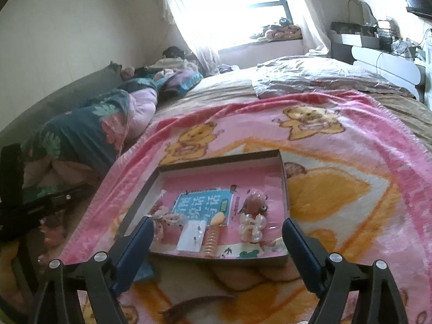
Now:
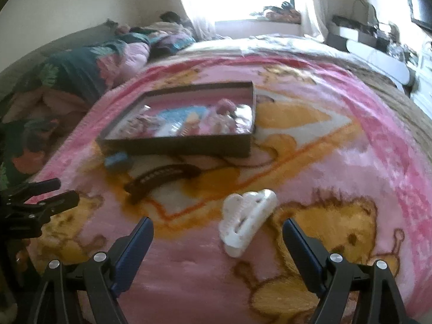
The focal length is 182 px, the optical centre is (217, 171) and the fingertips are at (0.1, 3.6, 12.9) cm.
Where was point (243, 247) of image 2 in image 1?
out of view
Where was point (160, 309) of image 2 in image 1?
out of view
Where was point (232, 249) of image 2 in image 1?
out of view
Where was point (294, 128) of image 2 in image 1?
[332, 215]
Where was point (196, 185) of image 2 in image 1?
[233, 309]
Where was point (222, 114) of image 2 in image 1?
[253, 216]
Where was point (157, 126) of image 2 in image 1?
[180, 225]
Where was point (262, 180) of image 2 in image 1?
[300, 297]
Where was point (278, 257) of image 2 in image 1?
out of view
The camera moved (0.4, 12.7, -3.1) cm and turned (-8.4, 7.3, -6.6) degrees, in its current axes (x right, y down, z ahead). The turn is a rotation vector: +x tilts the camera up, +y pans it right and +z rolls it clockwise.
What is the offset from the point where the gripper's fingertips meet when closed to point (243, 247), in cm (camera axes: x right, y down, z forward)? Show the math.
Same point in image 1: out of view, so can't triangulate
Estimated depth: about 15.2 cm
Right of the camera: about 2.3 cm
Down from the camera: about 6.8 cm
From the fingertips = (right, down, depth) - fingertips = (2.3, 6.8, 15.2) - (0.1, 3.6, 12.9) = (2.2, 3.2, 2.3) cm
Would the fingertips close on that exact spot? no
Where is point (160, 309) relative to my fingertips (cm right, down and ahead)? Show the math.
Same point in image 1: out of view, so can't triangulate
Estimated depth: about 13.3 cm
Right of the camera: about -5.6 cm
Down from the camera: about 13.4 cm
From the fingertips = (right, down, depth) - fingertips = (-5.6, 13.4, 13.3) - (0.1, 3.6, 12.9) = (-5.7, 9.8, 0.4) cm
Would the fingertips close on that exact spot? no
